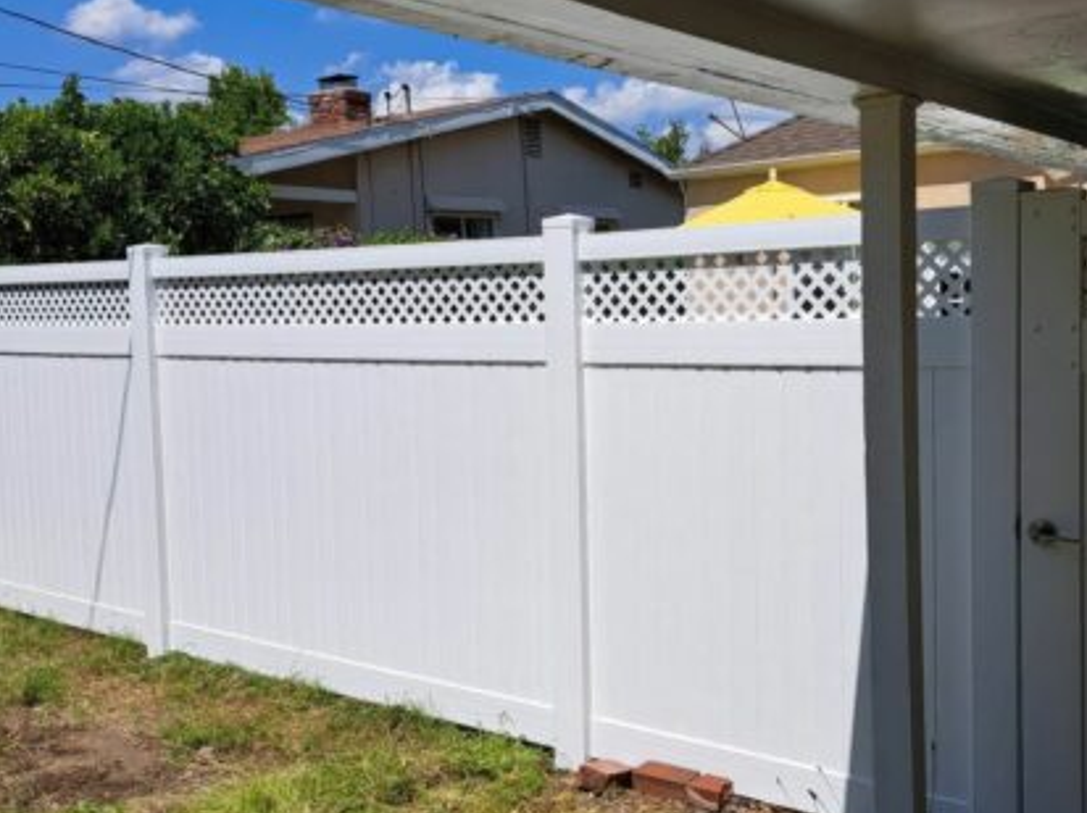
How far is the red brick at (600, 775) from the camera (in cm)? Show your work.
Opposite edges: (574, 774), (632, 778)
Physical span ≈ 20.3 cm
Span in the image = sqrt((632 - 574)^2 + (778 - 774)^2) = 58 px
Focal length ≈ 1170 px
Distance = focal length * physical span / span in the image = 1170 * 20.3 / 58 = 409.5 cm
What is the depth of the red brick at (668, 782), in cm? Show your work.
Opposite edges: (631, 773), (689, 785)
Physical span ≈ 20.5 cm
Span in the image = sqrt((689 - 631)^2 + (785 - 773)^2) = 59 px
Distance = focal length * physical span / span in the image = 1170 * 20.5 / 59 = 406.5 cm
